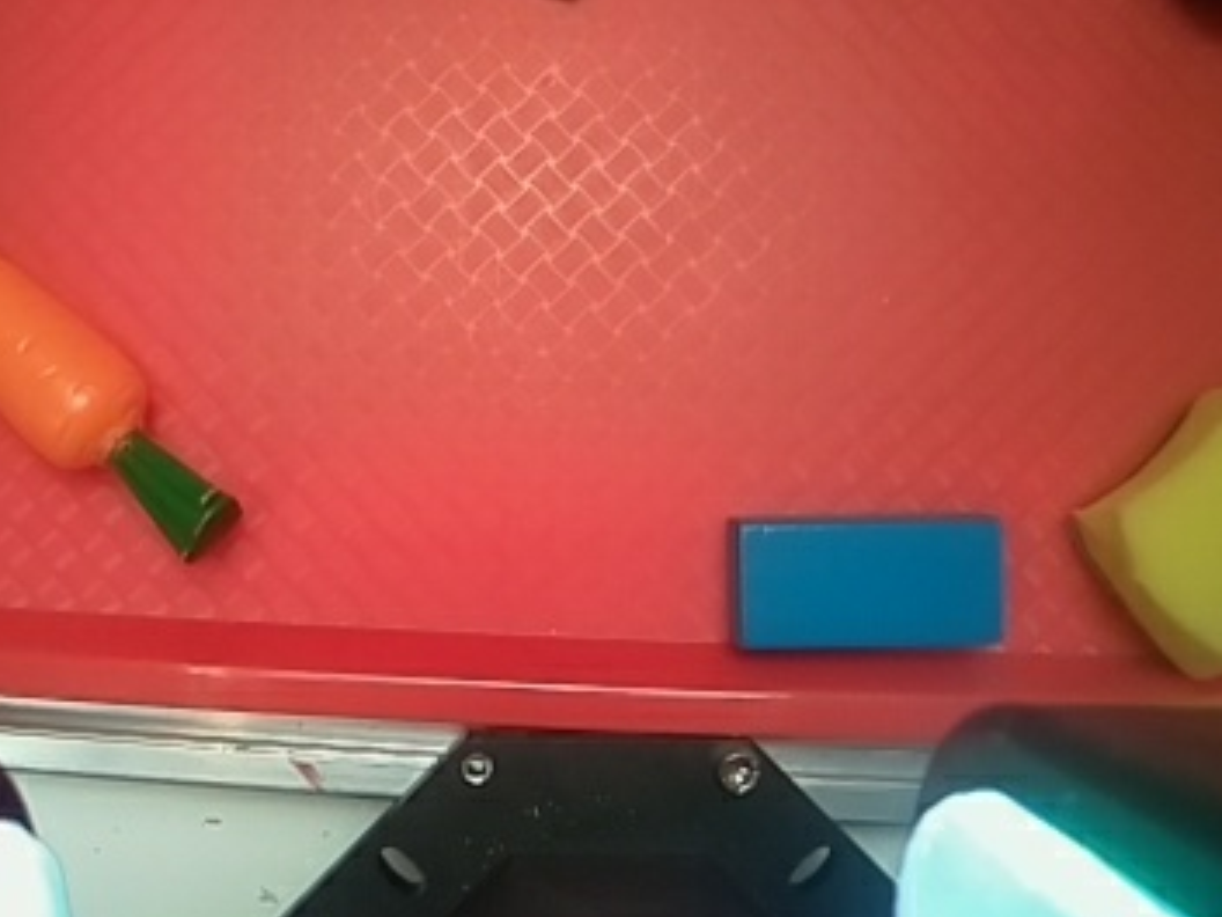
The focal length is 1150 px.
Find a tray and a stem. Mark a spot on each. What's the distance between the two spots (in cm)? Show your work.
Tray: at (890, 192), depth ≈ 28.3 cm
Stem: at (171, 491), depth ≈ 26.3 cm
Difference across the image ≈ 18.8 cm
Depth difference = 28.3 − 26.3 = 2.0 cm
Distance = √(difference across the image² + depth difference²) = √(18.8² + 2.0²) = 18.9 cm
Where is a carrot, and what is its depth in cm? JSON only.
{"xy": [39, 366], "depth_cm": 26.5}
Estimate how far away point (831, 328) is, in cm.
28.1
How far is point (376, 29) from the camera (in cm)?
29.0
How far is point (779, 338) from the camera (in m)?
0.281
